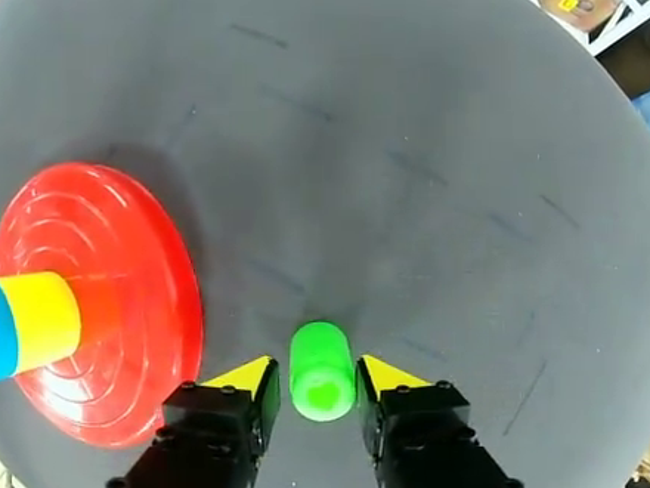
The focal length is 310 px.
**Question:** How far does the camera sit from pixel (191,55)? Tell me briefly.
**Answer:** 15.2 centimeters from the camera.

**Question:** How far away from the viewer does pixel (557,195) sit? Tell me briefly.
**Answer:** 16.2 centimeters.

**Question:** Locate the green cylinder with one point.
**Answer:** (322,370)

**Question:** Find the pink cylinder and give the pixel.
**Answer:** This image doesn't seem to have a pink cylinder in it.

